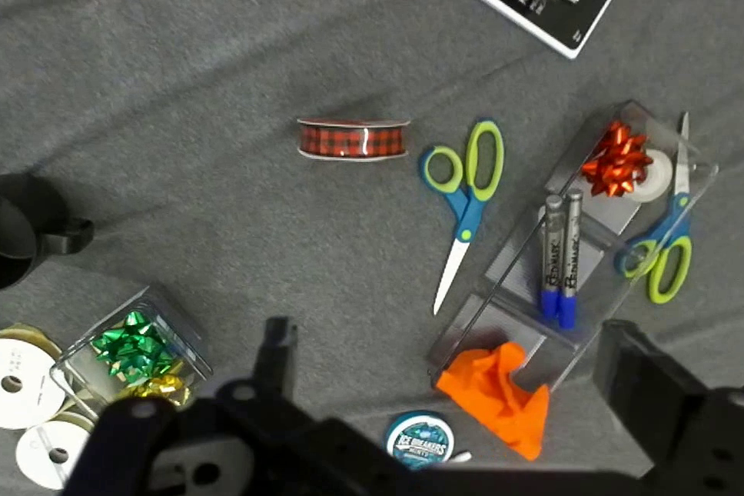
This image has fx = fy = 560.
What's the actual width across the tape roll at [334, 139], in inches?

roughly 1.2 in

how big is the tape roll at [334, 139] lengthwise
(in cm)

Looks like 8.7 cm.

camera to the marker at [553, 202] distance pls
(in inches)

Close to 20.4 in.

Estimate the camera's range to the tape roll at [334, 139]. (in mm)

Approximately 452 mm.

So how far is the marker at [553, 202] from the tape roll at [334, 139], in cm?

Close to 21.4 cm.

